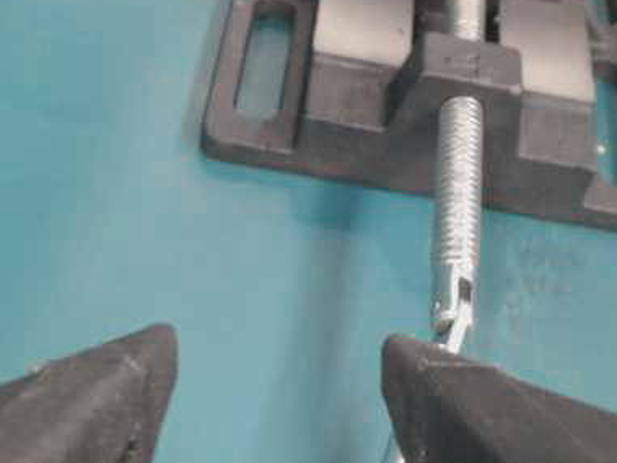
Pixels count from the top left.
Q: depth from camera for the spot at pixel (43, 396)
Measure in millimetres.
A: 106 millimetres
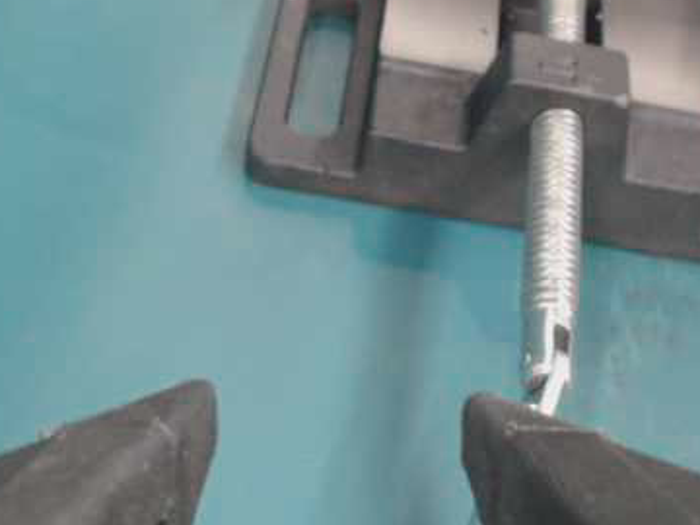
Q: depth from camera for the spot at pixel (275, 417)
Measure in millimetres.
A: 298 millimetres
